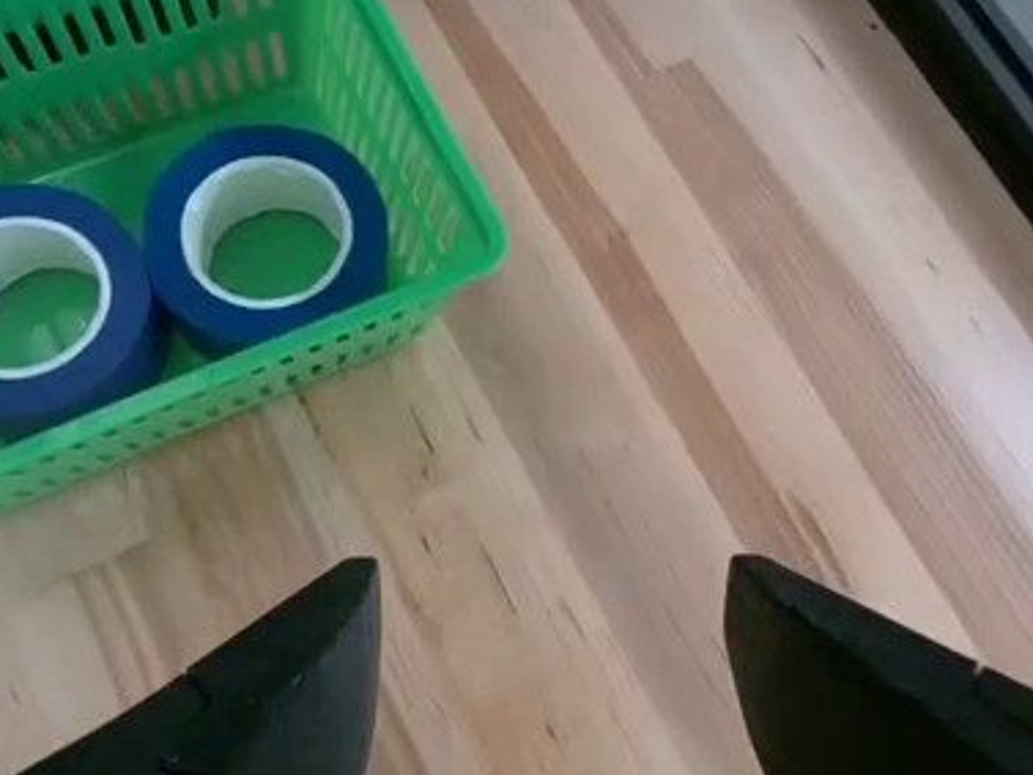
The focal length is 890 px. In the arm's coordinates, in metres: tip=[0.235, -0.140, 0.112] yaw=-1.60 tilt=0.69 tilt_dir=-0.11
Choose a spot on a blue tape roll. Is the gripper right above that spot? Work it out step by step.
Blue tape roll: at (17, 231)
Going straight down, the gripper lands at: (487, 668)
Offset right in the picture ≈ -0.121 m
Offset up in the picture ≈ 0.102 m
Picture right, in the arm's axes = (cos(yaw), sin(yaw)) = (cos(-1.60), sin(-1.60)) = (-0.029, -1.000)
Picture up, in the arm's axes = (-sin(yaw), cos(yaw)) = (1.000, -0.029)
Move = offset right × picture right + offset up × picture up = -0.121 × (-0.029, -1.000) + 0.102 × (1.000, -0.029) = (0.106, 0.118) m
Target = tip + move = (0.235, -0.140) + (0.106, 0.118) = (0.341, -0.022) m
Distance to move = √(0.106² + 0.118²) = 0.159 m
Lined up (within 0.02 m)? 0.159 ≥ 0.02, so no
